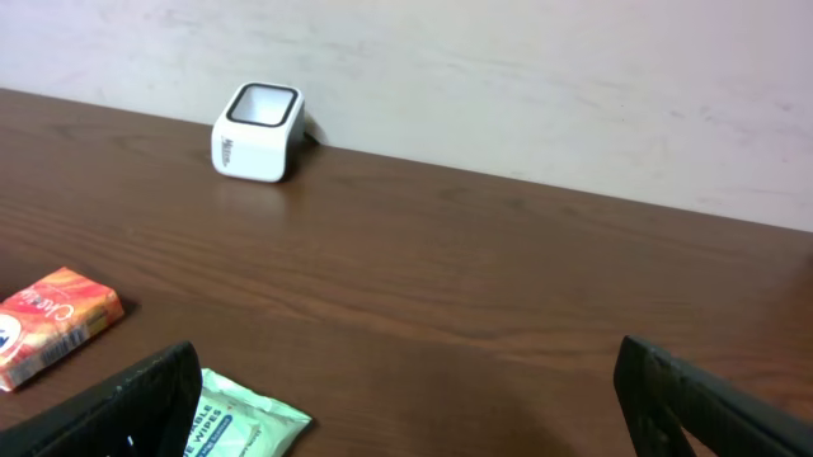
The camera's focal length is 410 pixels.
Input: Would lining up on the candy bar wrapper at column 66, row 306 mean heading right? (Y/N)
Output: N
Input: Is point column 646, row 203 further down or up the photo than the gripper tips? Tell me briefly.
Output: In the photo, point column 646, row 203 appears further up.
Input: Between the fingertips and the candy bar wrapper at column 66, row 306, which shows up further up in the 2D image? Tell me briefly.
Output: In the 2D image, the candy bar wrapper at column 66, row 306 appears further up.
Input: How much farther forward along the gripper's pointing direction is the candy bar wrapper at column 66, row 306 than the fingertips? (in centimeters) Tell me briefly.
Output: Roughly 14.3cm.
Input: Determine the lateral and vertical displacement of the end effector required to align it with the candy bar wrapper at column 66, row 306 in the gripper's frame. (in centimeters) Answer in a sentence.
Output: It's 21.6cm left and 8.4cm down.
